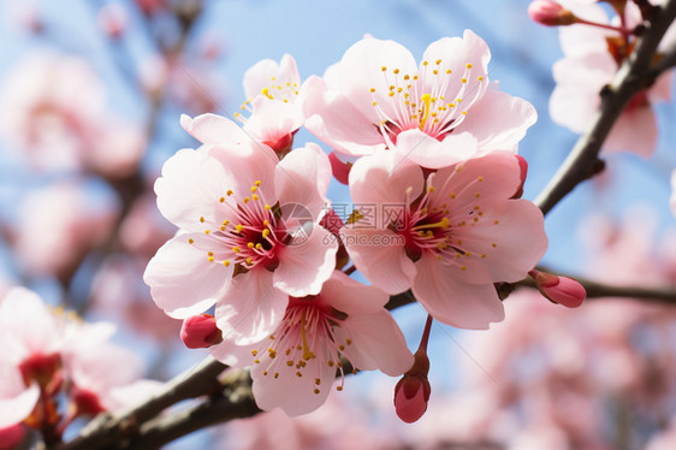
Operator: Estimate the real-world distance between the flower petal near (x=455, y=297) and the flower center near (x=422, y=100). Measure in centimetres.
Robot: 3 centimeters
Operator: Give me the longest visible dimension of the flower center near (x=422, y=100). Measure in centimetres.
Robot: 2 centimeters
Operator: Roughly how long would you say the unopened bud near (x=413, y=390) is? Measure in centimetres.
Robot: 1 centimeter
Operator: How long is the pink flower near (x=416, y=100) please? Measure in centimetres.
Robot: 3 centimeters
